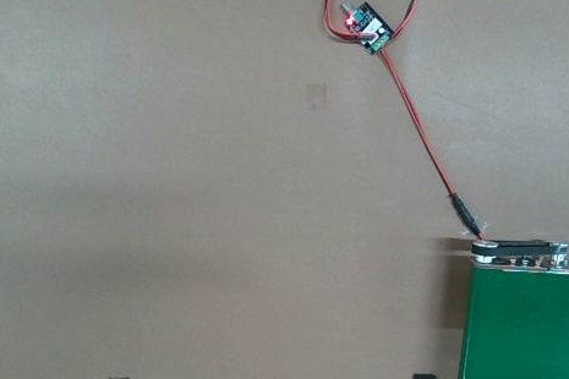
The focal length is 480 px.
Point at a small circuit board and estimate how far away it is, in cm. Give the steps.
Position in the image: (365, 20)
Edges: (348, 4), (383, 45)
Span in the image = sqrt((383 - 348)**2 + (45 - 4)**2) = 54 px
Physical span ~ 6.1 cm
Depth = focal length * physical span / span in the image = 480 * 6.1 / 54 = 54.2 cm
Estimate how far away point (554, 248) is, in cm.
54.8
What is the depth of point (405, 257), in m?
0.587
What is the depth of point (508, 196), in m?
0.577
